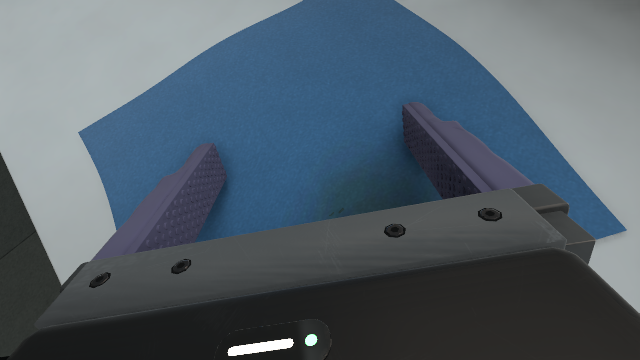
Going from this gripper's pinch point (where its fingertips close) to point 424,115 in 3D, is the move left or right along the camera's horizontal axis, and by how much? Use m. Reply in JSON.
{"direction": "right", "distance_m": 0.058}

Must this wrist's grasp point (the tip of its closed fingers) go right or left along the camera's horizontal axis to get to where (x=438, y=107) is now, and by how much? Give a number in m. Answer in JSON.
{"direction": "right", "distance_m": 0.080}

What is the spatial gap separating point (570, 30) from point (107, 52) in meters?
0.34

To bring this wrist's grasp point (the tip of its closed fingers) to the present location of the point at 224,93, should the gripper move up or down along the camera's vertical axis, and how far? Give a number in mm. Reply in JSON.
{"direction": "up", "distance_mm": 39}

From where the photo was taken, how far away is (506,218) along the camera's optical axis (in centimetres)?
6.5

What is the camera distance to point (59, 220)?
20.2 centimetres

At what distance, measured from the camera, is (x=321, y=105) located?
205 mm

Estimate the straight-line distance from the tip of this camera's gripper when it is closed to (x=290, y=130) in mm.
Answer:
23

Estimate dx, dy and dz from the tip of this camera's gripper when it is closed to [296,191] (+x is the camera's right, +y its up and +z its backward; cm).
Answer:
(-0.8, -2.9, 0.0)

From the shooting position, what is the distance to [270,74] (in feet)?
0.72

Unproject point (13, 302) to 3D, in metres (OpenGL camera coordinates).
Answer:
(-1.147, -0.458, -1.154)

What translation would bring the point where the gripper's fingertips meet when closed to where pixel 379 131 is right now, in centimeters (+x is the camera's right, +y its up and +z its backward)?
(4.3, 0.8, -0.7)

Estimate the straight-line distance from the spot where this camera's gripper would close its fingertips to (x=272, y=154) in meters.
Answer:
0.03

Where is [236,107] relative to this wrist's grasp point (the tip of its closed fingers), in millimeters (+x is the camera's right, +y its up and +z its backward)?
(-52, 28, -30)

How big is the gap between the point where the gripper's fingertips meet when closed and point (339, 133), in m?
0.02

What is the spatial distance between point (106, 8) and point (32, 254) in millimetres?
1405

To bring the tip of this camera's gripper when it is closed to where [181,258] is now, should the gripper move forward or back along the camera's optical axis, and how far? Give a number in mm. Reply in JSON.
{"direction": "back", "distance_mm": 109}

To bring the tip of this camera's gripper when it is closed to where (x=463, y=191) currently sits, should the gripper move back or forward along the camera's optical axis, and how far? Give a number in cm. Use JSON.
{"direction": "back", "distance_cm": 8.0}

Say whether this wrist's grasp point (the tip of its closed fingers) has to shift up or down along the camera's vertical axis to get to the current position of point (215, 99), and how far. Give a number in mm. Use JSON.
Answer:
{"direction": "up", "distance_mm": 35}

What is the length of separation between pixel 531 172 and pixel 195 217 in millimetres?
176
